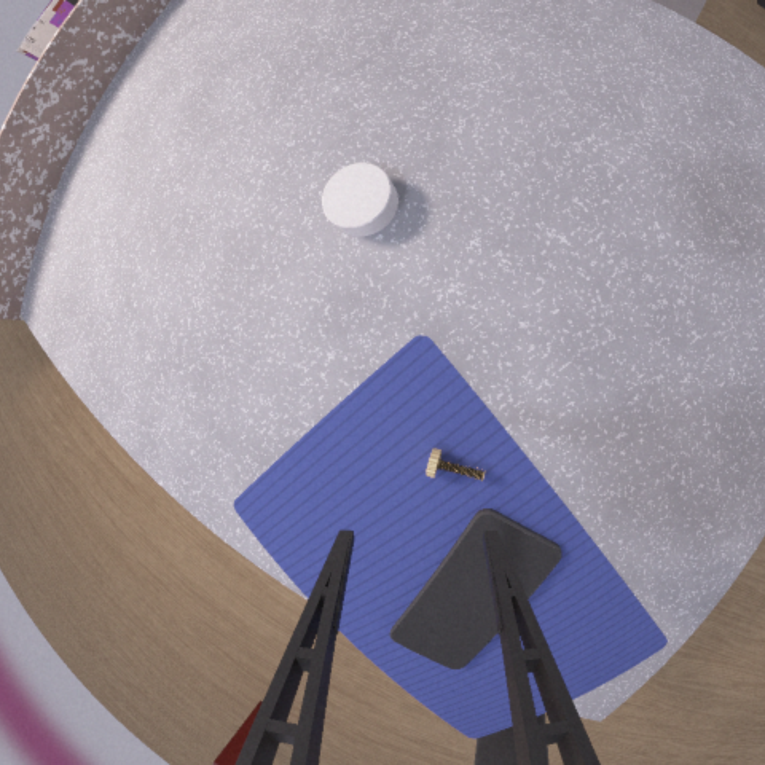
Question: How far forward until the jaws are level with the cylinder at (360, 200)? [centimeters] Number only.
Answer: 16.7

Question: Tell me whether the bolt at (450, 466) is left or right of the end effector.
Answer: right

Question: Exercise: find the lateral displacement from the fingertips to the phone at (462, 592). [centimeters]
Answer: right by 3.1

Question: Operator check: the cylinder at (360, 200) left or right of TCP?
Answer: left

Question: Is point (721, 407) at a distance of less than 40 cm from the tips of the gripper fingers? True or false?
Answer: true

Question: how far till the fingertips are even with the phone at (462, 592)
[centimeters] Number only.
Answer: 7.7

